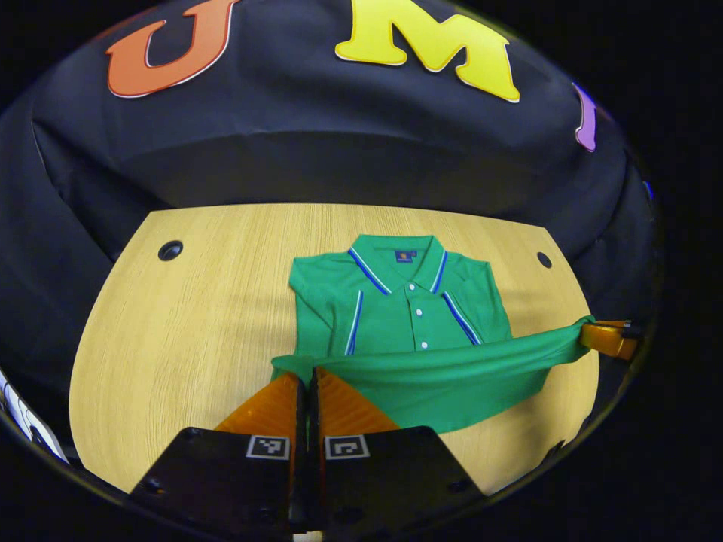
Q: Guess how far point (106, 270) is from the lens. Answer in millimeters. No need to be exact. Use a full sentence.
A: Along the camera's viewing axis, point (106, 270) is 368 mm out.
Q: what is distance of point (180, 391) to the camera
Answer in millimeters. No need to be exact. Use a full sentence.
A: From the look of it, point (180, 391) is 197 mm from the camera.
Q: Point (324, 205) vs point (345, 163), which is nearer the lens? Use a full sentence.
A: Of point (345, 163) and point (324, 205), the one nearer the lens is point (345, 163).
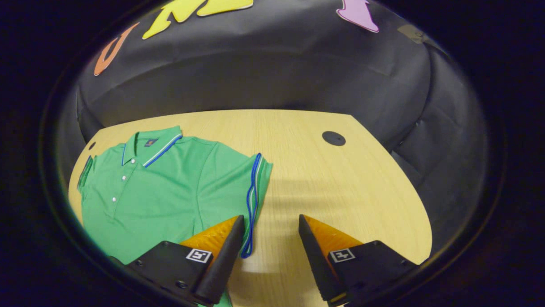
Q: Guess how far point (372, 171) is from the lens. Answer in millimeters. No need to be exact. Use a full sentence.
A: Along the camera's viewing axis, point (372, 171) is 213 mm out.
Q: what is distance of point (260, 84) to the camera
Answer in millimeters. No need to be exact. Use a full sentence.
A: From the look of it, point (260, 84) is 325 mm from the camera.
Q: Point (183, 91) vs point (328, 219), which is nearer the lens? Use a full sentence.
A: Of point (328, 219) and point (183, 91), the one nearer the lens is point (328, 219).
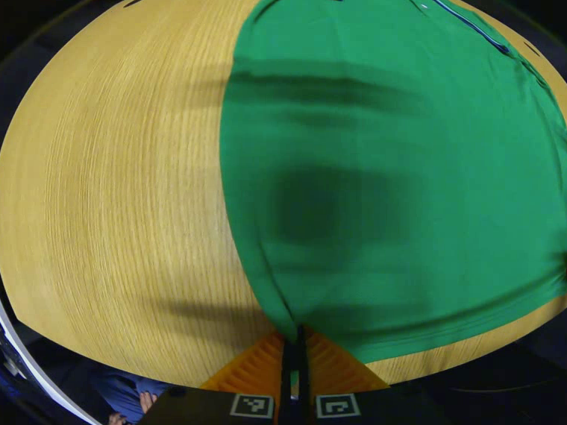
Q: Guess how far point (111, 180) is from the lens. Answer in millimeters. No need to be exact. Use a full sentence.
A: Along the camera's viewing axis, point (111, 180) is 156 mm out.
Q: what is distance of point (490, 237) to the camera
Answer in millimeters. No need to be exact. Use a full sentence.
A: From the look of it, point (490, 237) is 150 mm from the camera.
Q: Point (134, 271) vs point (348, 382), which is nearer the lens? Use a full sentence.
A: Of point (348, 382) and point (134, 271), the one nearer the lens is point (348, 382).
